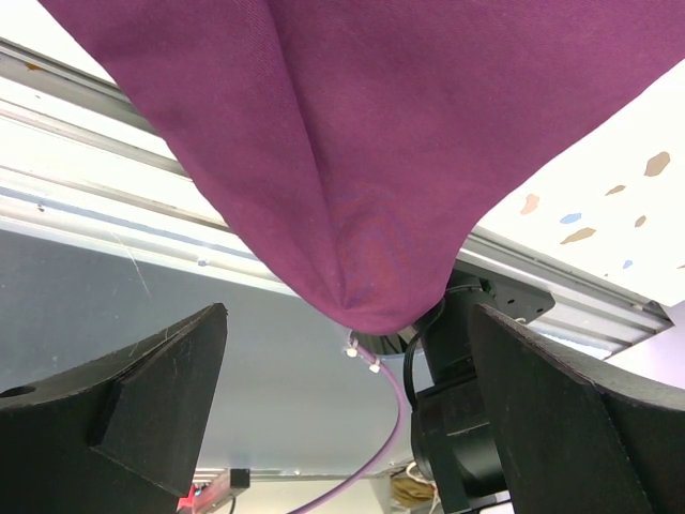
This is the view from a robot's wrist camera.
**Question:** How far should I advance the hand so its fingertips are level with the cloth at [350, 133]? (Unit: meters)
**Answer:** 0.100

